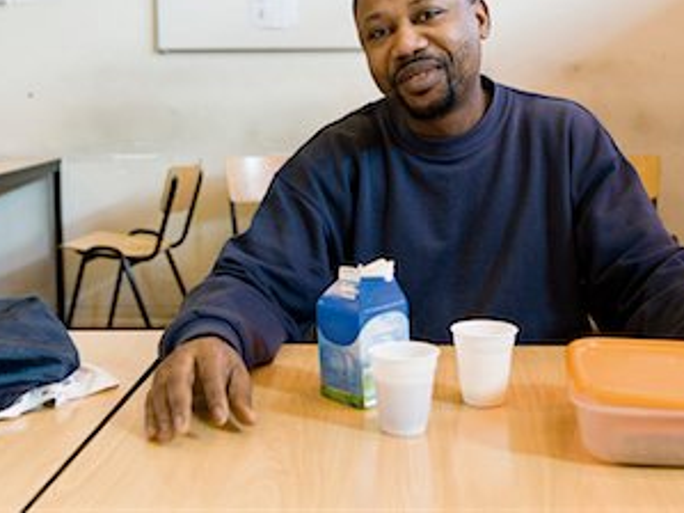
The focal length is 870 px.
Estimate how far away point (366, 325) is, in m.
0.982
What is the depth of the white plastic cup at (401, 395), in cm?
89.3
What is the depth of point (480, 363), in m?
0.978
